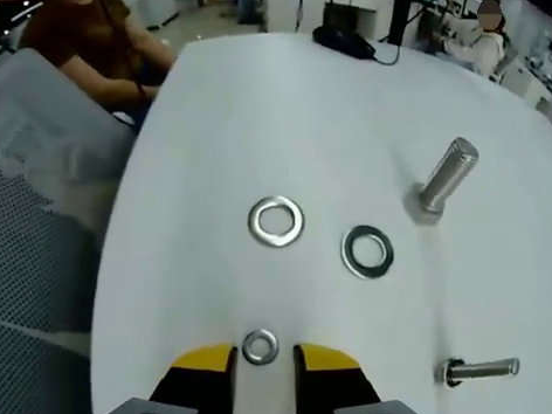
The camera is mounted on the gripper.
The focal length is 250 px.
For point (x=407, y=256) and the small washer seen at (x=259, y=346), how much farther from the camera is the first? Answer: 3.0 centimeters.
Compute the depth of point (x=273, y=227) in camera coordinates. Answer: 15.7 centimeters.
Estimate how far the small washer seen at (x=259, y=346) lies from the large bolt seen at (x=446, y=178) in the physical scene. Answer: 15.1 centimeters.
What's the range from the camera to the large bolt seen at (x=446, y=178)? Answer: 13.0 centimeters.
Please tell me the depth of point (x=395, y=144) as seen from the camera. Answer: 20.7 centimeters.
